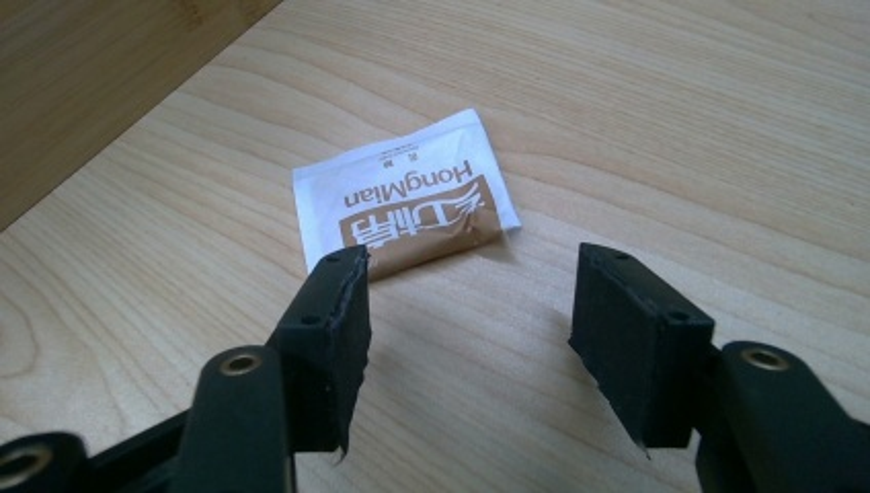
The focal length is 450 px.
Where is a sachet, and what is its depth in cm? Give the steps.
Position in the image: (411, 202)
Edges: (302, 237), (500, 168)
Size in pixels = √((500 − 302)² + (237 − 168)²) = 210 px
Real size ≈ 6.0 cm
Distance from the camera = focal length × real size / size in pixels = 450 × 6.0 / 210 = 12.9 cm
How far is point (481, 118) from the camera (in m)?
0.151
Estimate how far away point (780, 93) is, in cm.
14.7
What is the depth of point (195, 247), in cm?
13.3
